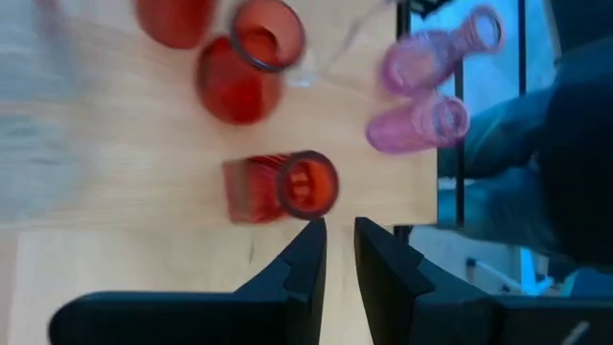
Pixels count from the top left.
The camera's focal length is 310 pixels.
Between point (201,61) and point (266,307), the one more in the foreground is point (266,307).
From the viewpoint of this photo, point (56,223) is 204 millimetres away.
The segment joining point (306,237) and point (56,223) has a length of 204 millimetres.
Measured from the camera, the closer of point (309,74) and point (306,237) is point (306,237).
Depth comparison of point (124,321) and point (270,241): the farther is point (270,241).
